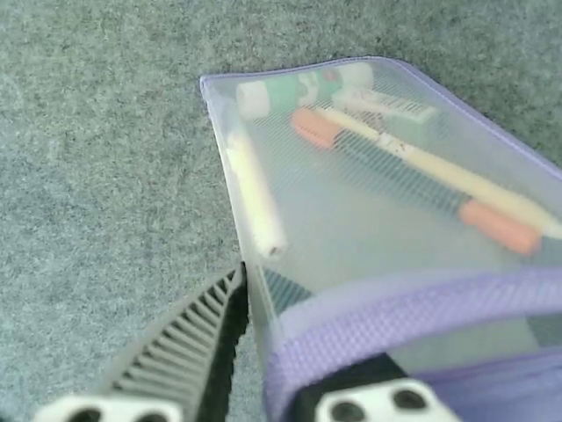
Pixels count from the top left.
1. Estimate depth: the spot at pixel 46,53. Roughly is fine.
~0.26 m
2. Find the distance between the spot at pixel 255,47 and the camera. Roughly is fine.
~0.26 m
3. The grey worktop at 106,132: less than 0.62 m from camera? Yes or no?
yes
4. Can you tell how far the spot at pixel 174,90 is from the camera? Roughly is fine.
~0.26 m
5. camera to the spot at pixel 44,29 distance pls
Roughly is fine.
~0.26 m
